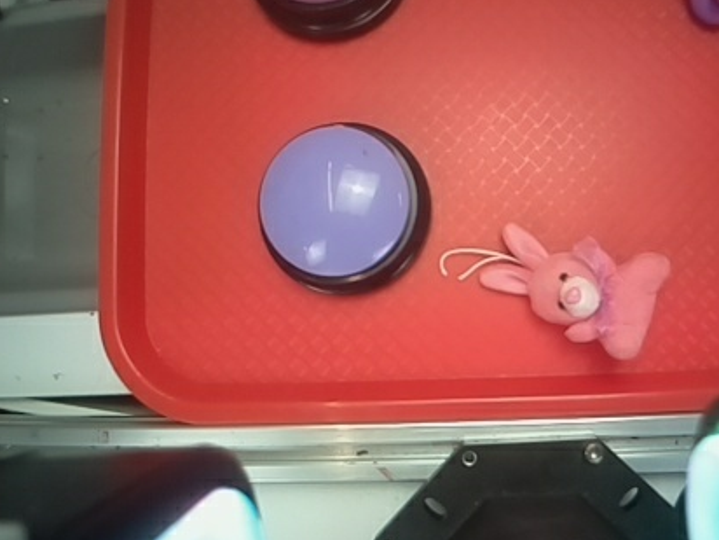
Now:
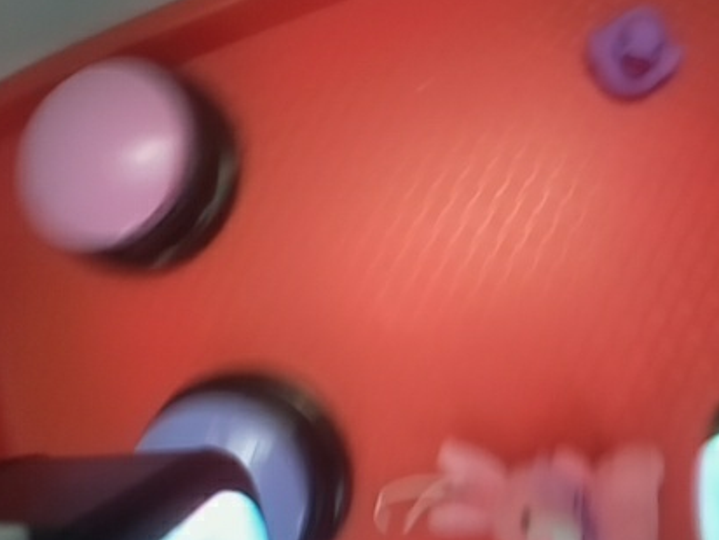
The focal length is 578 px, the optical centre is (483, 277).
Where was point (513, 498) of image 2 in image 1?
[553, 269]
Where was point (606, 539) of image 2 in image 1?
[615, 310]
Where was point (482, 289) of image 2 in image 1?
[566, 125]
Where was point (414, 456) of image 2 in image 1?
[481, 230]
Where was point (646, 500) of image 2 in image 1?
[649, 294]
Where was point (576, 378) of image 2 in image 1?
[617, 207]
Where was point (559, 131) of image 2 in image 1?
[651, 34]
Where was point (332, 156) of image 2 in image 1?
out of view
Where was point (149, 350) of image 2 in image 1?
[294, 96]
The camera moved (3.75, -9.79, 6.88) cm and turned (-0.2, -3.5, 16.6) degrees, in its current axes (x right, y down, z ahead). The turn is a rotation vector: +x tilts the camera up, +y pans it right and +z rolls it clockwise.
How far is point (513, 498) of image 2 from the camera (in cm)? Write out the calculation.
Match in image 1: (553, 269)
Lens distortion: small
Corrected for the turn = (553, 269) rotated by (0.2, 3.5, -16.6) degrees = (583, 242)
Parallax in y = 242 − 498 = -256 px
Pixels from centre = 242 − 277 = -35 px
Depth = (focal length × move down − pixels from centre × move ahead) ÷ parallax = (578 × (-9.79) − (-35) × 6.88) ÷ (-256) = (-5658.62 − (-240.8)) ÷ (-256) = -5417.82 ÷ (-256) = 21.2 cm
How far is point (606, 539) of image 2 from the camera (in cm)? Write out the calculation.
Match in image 1: (615, 310)
Lens distortion: small
Corrected for the turn = (615, 310) rotated by (0.2, 3.5, -16.6) degrees = (656, 264)
Parallax in y = 264 − 539 = -275 px
Pixels from centre = 264 − 277 = -13 px
Depth = (focal length × move down − pixels from centre × move ahead) ÷ parallax = (578 × (-9.79) − (-13) × 6.88) ÷ (-275) = (-5658.62 − (-89.44)) ÷ (-275) = -5569.18 ÷ (-275) = 20.3 cm
